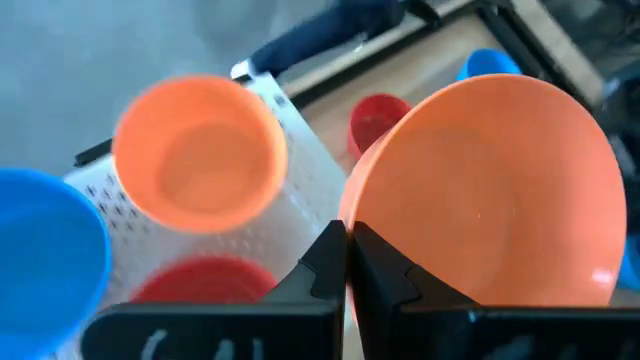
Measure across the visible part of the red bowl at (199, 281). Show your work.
Real span: about 8.6 cm
Edges: (151, 279), (273, 279)
Span in pixels = 273 - 151 = 122 px
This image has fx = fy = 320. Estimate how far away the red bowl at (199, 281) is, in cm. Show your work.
Distance = focal length * real span / span in pixels = 320 * 8.6 / 122 = 22.6 cm
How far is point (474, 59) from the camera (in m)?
0.57
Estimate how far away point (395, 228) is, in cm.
14.4
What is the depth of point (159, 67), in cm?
134.7
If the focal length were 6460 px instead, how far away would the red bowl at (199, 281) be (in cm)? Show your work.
Distance = focal length * real span / span in pixels = 6460 * 8.6 / 122 = 455.4 cm
